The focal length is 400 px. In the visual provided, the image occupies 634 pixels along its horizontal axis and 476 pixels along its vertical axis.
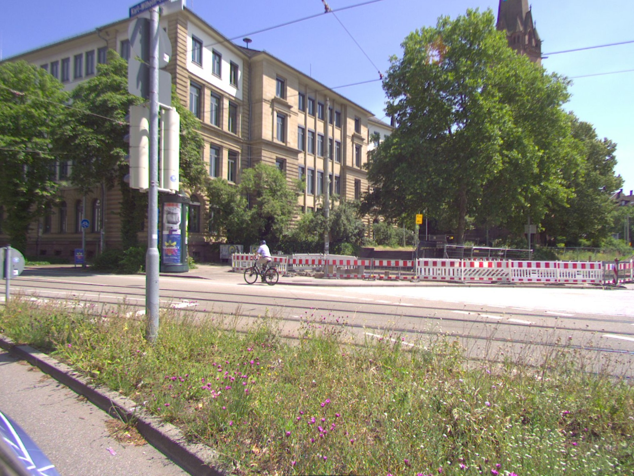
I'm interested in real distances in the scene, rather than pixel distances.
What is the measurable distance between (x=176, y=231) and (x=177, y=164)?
61.3ft

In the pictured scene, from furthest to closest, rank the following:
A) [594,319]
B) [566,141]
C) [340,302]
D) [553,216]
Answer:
[553,216], [566,141], [340,302], [594,319]

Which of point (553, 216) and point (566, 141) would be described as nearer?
point (566, 141)

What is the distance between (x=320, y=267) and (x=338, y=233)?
3285 millimetres

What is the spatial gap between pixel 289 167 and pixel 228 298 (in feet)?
101

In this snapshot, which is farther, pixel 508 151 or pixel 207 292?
pixel 508 151

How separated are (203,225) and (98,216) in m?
9.86

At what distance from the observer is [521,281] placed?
1778 cm

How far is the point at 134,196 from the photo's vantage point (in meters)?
23.3

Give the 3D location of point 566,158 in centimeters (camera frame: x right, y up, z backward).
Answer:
(2013, 619, -3140)

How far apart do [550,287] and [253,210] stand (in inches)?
898

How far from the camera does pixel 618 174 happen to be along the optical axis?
37.9m

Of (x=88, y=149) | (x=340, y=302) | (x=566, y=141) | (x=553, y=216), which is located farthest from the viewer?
(x=553, y=216)

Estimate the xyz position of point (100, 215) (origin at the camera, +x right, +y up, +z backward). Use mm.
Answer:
(-18286, 1880, -33930)

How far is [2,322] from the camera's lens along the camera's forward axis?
21.9 ft

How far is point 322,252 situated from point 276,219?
4.42 m

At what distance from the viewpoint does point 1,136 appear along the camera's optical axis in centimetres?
2784

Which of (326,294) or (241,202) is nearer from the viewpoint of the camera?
(326,294)

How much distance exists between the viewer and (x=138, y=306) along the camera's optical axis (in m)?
10.2

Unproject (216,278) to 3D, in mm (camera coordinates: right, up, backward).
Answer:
(-5254, -2039, -20849)

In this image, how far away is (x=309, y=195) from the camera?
44868mm

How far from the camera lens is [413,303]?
1097 centimetres

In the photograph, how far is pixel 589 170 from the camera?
120ft
